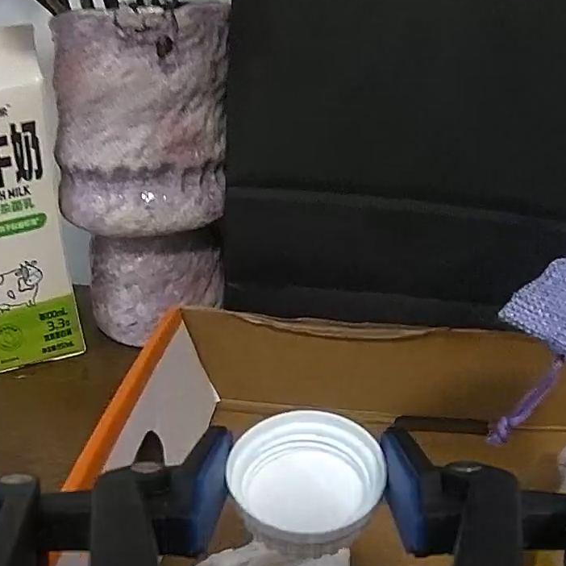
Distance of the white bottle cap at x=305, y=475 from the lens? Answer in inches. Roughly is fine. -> 5 inches
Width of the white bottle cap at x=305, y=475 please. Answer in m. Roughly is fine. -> 0.03 meters
